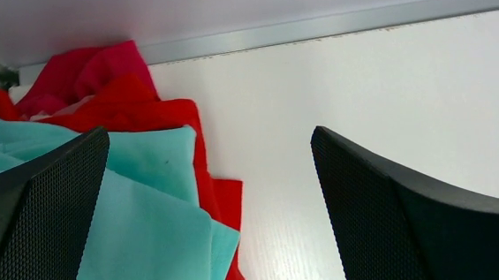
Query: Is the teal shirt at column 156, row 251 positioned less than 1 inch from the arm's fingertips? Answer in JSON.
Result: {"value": false}
